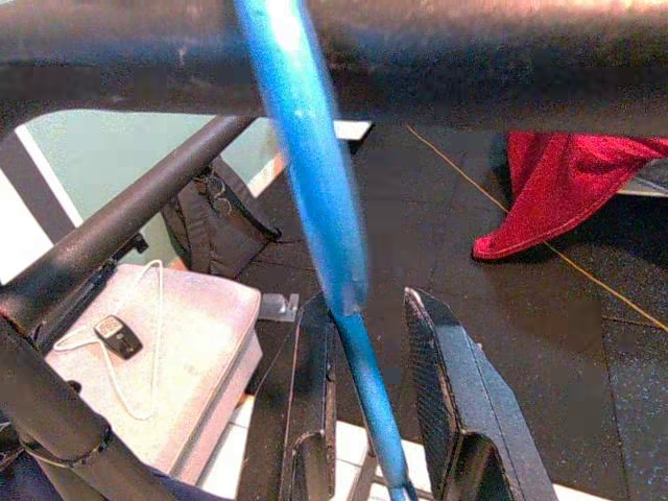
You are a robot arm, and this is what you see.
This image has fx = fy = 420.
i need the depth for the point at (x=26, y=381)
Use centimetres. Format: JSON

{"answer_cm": 13.1}

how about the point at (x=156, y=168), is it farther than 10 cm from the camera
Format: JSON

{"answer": true}

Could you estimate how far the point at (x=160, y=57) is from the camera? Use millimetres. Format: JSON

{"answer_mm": 74}

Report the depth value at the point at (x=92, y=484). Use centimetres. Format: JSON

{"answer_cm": 16.6}

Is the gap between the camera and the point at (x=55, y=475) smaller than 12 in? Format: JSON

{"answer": true}

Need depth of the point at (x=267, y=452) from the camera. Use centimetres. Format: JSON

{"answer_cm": 6.6}

